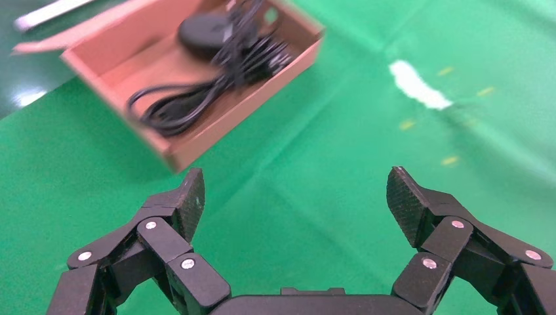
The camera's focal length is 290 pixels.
Query: Length of the straight line joining the surface at (84, 137) and the surface at (292, 132) in metres? Use a full sentence.
Result: The estimated distance from the surface at (292, 132) to the surface at (84, 137) is 0.235m.
Query: In this photo, does the surface at (214, 35) lie less than 0.68m from the point the shot was taken from? Reply YES or NO.
Result: YES
Query: How long would a straight line from the surface at (214, 35) to the surface at (206, 84) be in metres? Use a full sentence.
Result: From the surface at (214, 35) to the surface at (206, 84) it is 0.076m.
Query: the depth at the surface at (292, 132) in metres? Use a full sentence.
Result: The camera is separated from the surface at (292, 132) by 0.343m.
Query: Quick one: depth of the surface at (536, 291) in metres? Use a full sentence.
Result: The surface at (536, 291) lies at roughly 0.078m from the camera.
Query: Please tell me the depth of the surface at (273, 125) as seen from the camera. Measure in metres. Use a full sentence.
Result: Measured from the camera, the surface at (273, 125) is 0.345m away.
Query: Which is the far one, the surface at (84, 137) or the surface at (353, 73)? Use a full sentence.
Result: Comparing the surface at (353, 73) and the surface at (84, 137), the more distant object is the surface at (353, 73).
Query: What's the range from the camera to the surface at (206, 84) in metres? Use a full sentence.
Result: The z-distance from the camera to the surface at (206, 84) is 0.332m.
